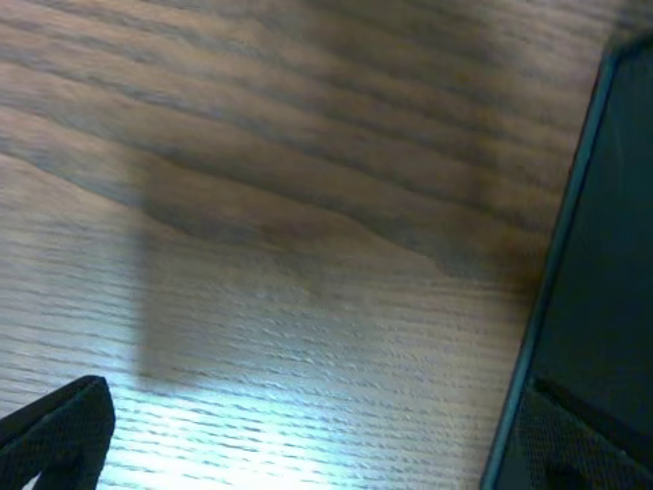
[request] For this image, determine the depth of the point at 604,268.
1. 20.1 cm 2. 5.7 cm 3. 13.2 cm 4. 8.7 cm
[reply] 3
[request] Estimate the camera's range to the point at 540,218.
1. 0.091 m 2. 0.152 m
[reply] 2
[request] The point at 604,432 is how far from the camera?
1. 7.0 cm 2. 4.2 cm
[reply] 1
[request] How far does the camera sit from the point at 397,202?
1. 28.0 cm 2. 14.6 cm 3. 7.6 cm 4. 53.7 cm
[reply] 2
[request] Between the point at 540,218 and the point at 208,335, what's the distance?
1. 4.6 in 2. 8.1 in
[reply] 1
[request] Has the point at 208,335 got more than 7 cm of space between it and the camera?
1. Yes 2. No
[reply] 1
